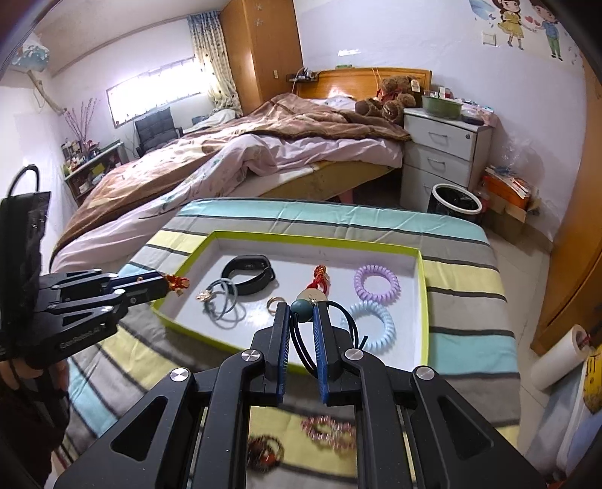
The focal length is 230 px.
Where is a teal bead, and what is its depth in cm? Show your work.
Position in the image: (301, 306)
Endpoints: (301, 299), (301, 322)
Span in the image = 322 - 299 = 23 px
True span ≈ 1.3 cm
Depth = focal length · true span / span in the image = 230 · 1.3 / 23 = 13.0 cm
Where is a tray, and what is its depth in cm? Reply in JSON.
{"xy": [293, 257], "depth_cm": 30.0}
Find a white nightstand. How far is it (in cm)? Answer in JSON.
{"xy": [446, 151], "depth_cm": 84.7}
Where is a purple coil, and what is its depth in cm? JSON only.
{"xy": [364, 270], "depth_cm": 26.1}
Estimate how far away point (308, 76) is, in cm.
172.5
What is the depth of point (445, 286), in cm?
23.0
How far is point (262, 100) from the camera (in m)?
1.940
